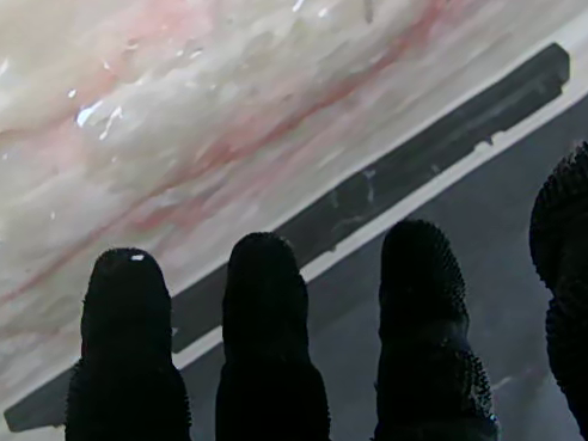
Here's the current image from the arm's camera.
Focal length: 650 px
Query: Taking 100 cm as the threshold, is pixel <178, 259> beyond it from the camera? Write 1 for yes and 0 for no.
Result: 0
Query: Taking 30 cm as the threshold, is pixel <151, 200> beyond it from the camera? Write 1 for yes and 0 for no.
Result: 1
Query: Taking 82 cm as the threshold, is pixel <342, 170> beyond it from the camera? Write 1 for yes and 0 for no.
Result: 0
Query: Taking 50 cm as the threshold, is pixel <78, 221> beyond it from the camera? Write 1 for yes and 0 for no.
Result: 0
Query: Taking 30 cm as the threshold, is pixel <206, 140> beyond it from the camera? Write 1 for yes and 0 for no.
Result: 1
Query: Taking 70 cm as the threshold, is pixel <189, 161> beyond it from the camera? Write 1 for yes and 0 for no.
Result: 0
